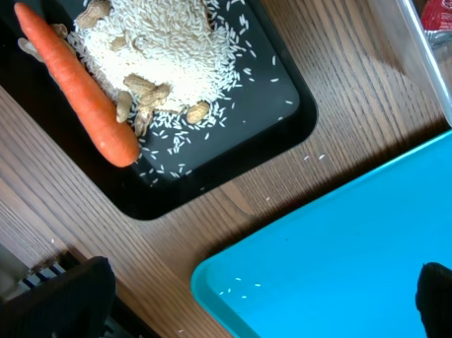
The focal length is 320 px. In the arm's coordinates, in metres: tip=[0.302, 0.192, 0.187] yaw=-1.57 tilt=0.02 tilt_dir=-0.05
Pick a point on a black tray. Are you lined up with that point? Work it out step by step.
Black tray: at (268, 124)
Where the gripper would land: (265, 103)
Gap right in the image ≈ 0.003 m
Gap up in the image ≈ -0.019 m
Image right, in the arm's axes = (cos(yaw), sin(yaw)) = (cos(-1.57), sin(-1.57)) = (0.001, -1.000)
Image up, in the arm's axes = (-sin(yaw), cos(yaw)) = (1.000, 0.001)
Move = gap right × image right + gap up × image up = 0.003 × (0.001, -1.000) + (-0.019) × (1.000, 0.001) = (-0.019, -0.003) m
New position = tip + move = (0.302, 0.192) + (-0.019, -0.003) = (0.283, 0.189) m
Distance to move = √((-0.019)² + (-0.003)²) = 0.019 m
Lined up (within 0.02 m)? 0.019 < 0.02, so yes
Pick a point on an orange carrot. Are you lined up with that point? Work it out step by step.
Orange carrot: at (113, 136)
Where the gripper would land: (265, 103)
Gap right in the image ≈ -0.122 m
Gap up in the image ≈ -0.021 m
Image right, in the arm's axes = (cos(yaw), sin(yaw)) = (cos(-1.57), sin(-1.57)) = (0.001, -1.000)
Image up, in the arm's axes = (-sin(yaw), cos(yaw)) = (1.000, 0.001)
Move = gap right × image right + gap up × image up = -0.122 × (0.001, -1.000) + (-0.021) × (1.000, 0.001) = (-0.021, 0.122) m
New position = tip + move = (0.302, 0.192) + (-0.021, 0.122) = (0.281, 0.314) m
Distance to move = √((-0.021)² + 0.122²) = 0.124 m
Lined up (within 0.02 m)? 0.124 ≥ 0.02, so no
